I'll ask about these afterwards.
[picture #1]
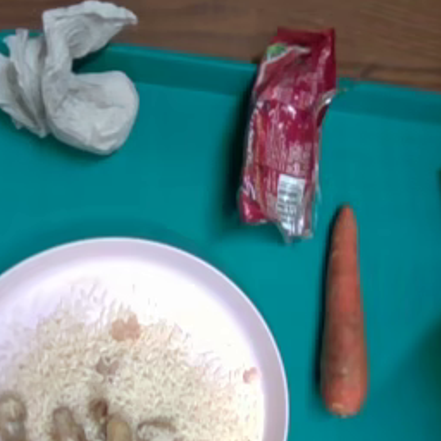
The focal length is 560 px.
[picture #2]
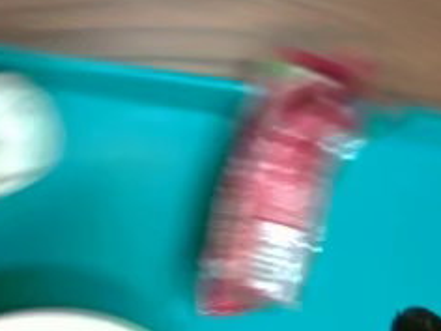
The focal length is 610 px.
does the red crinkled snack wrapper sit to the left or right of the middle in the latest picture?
right
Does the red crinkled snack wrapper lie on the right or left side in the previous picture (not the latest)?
right
